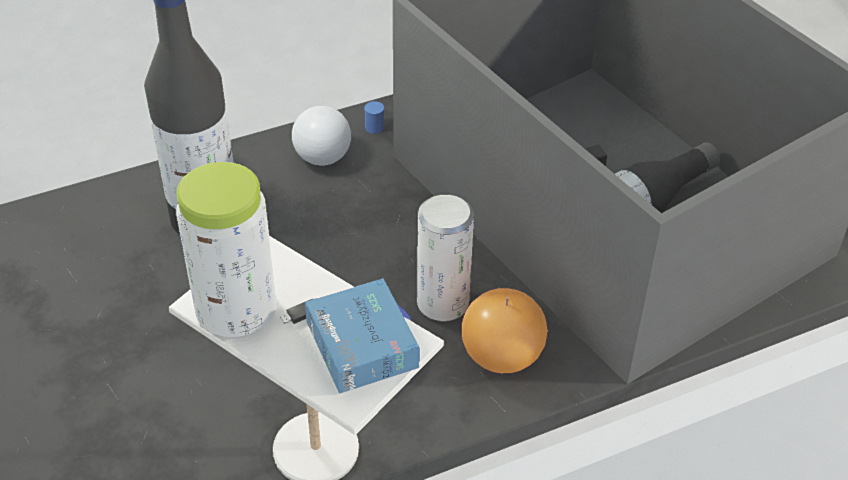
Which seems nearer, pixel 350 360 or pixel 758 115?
pixel 350 360

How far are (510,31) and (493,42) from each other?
24 millimetres

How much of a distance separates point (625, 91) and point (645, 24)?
0.108 meters

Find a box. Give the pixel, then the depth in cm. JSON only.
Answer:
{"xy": [362, 335], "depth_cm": 96.7}

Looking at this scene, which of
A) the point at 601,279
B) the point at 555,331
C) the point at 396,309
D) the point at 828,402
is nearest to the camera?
the point at 828,402

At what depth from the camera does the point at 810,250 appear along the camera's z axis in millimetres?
1269

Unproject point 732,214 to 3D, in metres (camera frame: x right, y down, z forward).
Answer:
(0.277, -0.023, 1.110)

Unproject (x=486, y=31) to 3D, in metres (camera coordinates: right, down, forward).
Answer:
(0.069, -0.231, 1.372)

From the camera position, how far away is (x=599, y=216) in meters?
1.114

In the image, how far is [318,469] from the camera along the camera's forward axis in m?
1.118

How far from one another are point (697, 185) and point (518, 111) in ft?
1.074

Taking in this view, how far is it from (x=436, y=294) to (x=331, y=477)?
0.703 ft

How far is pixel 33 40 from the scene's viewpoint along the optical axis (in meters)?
3.016

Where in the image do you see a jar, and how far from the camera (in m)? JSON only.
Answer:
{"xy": [226, 248], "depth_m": 0.919}

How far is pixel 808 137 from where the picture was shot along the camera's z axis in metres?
1.119

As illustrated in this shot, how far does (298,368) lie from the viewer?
3.209ft

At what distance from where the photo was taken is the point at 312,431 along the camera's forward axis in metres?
1.112

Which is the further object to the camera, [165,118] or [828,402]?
[165,118]

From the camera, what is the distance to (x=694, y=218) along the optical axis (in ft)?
3.512
